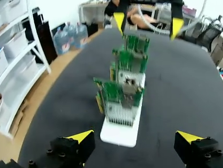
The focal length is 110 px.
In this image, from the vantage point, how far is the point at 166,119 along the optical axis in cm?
24.5

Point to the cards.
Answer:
(119, 97)

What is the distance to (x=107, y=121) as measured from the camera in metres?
0.213

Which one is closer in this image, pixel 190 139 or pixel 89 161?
pixel 190 139

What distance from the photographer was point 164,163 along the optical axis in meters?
0.175

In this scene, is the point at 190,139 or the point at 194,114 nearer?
the point at 190,139

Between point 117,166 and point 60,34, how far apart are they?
1998 mm

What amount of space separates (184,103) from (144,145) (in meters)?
0.176

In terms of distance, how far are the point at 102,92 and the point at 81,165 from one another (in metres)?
0.097

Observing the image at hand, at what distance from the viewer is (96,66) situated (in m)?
0.396

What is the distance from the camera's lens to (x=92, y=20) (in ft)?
9.371

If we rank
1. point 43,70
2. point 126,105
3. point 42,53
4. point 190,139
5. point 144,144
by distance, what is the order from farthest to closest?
point 43,70, point 42,53, point 144,144, point 126,105, point 190,139

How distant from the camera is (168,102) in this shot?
0.278m

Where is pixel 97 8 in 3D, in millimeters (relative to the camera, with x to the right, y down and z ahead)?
(-536, -2210, 2710)

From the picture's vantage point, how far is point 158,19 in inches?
77.99

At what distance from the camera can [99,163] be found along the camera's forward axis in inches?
7.50

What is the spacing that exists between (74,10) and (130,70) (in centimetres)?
272.6

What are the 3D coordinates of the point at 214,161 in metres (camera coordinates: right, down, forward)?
(0.059, 0.047, 0.032)
